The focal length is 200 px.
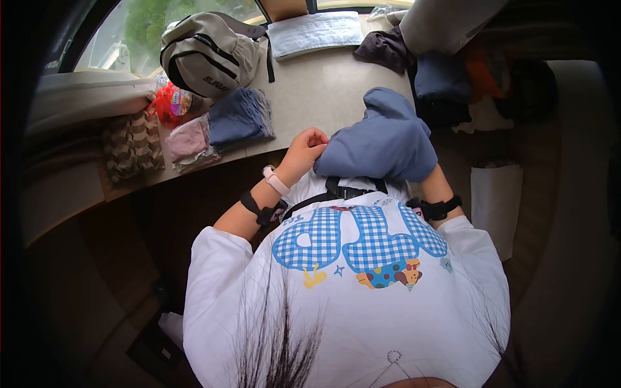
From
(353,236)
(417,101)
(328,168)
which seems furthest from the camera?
(417,101)

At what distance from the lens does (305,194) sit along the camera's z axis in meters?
0.39

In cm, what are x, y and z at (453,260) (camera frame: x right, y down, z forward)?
(17.3, 9.0, 20.9)

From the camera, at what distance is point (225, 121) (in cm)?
69.1

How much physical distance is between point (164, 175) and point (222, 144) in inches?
19.61

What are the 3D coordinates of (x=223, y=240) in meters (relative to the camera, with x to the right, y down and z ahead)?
(-0.148, 0.072, 0.264)

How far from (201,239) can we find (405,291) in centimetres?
29.2

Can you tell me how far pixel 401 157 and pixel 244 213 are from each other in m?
0.29

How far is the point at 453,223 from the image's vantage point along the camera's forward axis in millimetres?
312

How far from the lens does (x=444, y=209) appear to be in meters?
0.33

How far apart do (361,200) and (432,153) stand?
0.15 m

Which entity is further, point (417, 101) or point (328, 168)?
point (417, 101)

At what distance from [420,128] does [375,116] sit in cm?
10.8

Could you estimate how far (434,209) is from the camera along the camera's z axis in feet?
1.12

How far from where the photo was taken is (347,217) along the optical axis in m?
0.24

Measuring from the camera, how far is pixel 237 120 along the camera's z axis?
0.68 m

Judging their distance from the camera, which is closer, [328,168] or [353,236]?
[353,236]

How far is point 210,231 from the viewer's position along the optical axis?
0.27m

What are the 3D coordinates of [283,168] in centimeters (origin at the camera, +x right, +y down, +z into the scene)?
(-6.8, -3.9, 33.3)

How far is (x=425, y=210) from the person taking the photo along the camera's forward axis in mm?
369

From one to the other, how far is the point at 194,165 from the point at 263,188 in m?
0.67

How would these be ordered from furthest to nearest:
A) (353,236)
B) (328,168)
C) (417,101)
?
(417,101), (328,168), (353,236)
